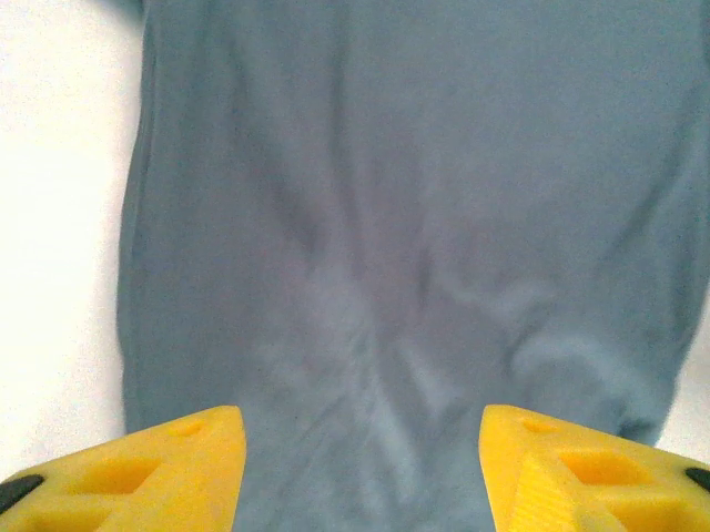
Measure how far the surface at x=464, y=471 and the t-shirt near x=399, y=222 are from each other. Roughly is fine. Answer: 161 mm.
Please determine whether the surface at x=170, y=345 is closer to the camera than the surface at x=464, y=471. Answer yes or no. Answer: Yes.
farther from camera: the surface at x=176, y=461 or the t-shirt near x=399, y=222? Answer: The t-shirt near x=399, y=222.
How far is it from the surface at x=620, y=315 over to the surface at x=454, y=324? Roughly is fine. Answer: 147 mm.
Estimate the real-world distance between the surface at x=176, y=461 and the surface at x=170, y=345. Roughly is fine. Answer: 161 mm.
